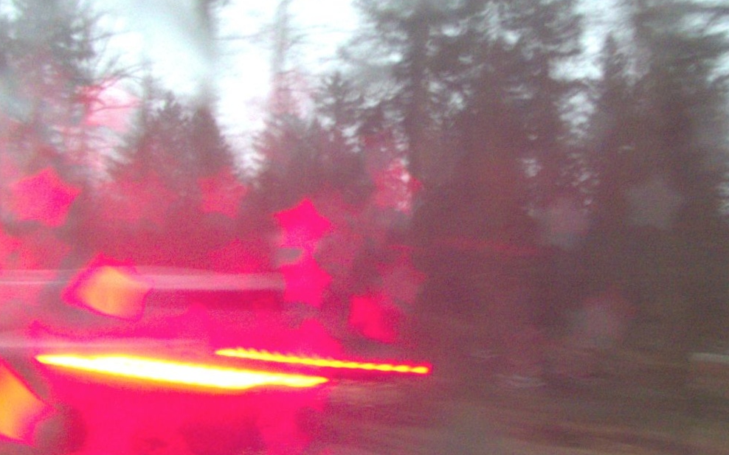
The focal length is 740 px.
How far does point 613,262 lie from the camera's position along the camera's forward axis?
16476 mm

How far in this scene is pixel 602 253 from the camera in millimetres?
16477

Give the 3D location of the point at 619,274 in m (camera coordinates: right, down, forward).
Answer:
(5.64, 1.04, 16.47)

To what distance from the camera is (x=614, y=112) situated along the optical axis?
1684cm

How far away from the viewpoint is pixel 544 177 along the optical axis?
1604cm

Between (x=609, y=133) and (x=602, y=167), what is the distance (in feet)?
4.65

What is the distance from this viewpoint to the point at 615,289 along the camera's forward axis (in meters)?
16.5

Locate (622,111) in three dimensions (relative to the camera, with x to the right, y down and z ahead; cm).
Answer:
(566, -245, 1652)

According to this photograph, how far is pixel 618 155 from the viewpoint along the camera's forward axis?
16542 millimetres

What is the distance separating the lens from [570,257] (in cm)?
1612

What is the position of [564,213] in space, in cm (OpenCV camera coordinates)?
(427, -27, 1596)

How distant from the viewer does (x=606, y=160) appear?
53.7ft

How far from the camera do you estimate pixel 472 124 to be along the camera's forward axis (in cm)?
2004

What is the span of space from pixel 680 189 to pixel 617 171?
3849 millimetres
